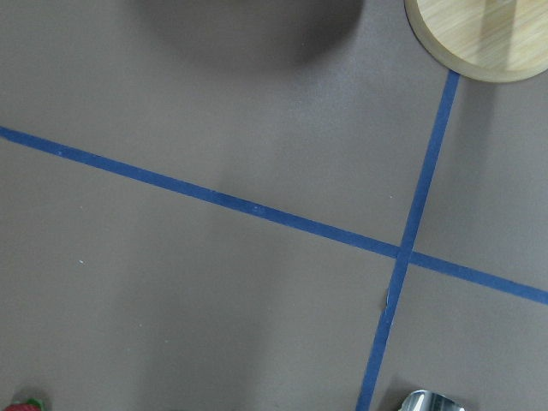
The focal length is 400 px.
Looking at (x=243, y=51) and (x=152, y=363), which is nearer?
(x=152, y=363)

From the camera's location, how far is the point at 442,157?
1.050ft

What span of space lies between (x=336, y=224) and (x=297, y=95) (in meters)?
0.110

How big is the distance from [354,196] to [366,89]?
89 mm

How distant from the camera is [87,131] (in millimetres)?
321

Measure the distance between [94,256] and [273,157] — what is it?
0.528 ft

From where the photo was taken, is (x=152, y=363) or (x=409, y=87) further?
(x=409, y=87)

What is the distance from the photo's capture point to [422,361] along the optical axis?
304mm

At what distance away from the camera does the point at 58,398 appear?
0.300m

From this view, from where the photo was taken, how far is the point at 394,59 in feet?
1.076

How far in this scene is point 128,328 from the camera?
0.306m

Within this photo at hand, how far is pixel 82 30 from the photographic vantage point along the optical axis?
32.9 cm

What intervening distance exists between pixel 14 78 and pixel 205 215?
0.641 ft

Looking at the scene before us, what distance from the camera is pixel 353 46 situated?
32.9cm

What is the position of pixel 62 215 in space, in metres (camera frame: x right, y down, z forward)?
(-0.168, 0.009, 0.314)

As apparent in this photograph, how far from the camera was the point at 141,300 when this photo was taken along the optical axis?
1.010 feet

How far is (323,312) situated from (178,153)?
170mm

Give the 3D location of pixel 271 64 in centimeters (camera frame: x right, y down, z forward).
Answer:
(-0.3, -11.5, 32.7)

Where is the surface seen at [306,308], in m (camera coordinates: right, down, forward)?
(0.025, 0.081, 0.308)

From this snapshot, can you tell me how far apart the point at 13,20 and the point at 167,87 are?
144 mm
